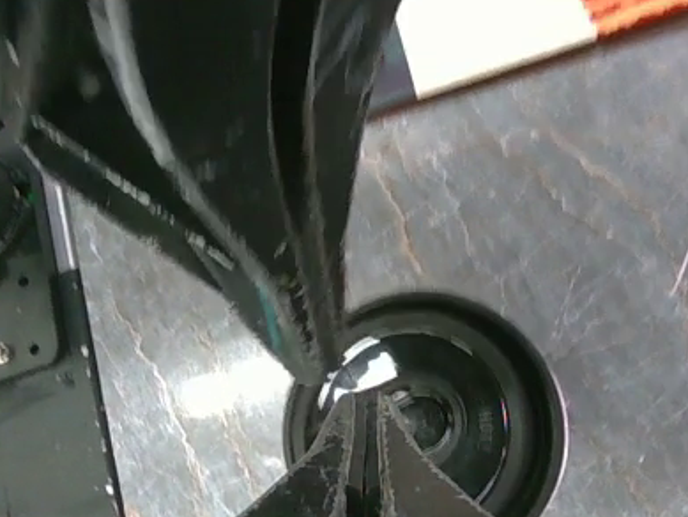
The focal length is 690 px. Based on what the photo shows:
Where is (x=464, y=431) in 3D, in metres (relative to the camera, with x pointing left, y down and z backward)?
(-0.035, 0.050, -0.196)

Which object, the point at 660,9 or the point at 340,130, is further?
the point at 660,9

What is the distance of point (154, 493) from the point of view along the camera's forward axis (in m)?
0.351

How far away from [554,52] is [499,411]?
220 millimetres

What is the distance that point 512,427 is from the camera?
0.630 ft

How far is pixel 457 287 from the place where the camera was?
336mm

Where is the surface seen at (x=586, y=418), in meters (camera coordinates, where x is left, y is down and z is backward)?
(-0.110, 0.073, -0.305)

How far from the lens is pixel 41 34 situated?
0.092 meters

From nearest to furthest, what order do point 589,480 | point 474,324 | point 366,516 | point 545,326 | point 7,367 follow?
point 366,516
point 474,324
point 589,480
point 545,326
point 7,367

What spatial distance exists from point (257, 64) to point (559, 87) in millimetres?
293

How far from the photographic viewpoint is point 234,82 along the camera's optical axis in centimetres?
8.8

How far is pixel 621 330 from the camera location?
1.020 feet

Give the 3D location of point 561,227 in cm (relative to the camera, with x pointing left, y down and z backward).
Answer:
(-10.5, -1.5, -33.1)

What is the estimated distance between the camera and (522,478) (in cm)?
19.0

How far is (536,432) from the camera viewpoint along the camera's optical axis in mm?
193

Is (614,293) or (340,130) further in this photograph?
(614,293)

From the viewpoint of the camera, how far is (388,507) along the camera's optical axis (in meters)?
0.084

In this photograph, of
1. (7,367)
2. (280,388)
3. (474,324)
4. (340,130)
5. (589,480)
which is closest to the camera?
(340,130)

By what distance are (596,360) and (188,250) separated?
0.223 metres

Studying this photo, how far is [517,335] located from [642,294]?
0.436 feet

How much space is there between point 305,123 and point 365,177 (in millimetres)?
258

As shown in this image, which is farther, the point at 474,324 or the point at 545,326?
the point at 545,326

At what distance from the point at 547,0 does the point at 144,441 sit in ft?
1.009
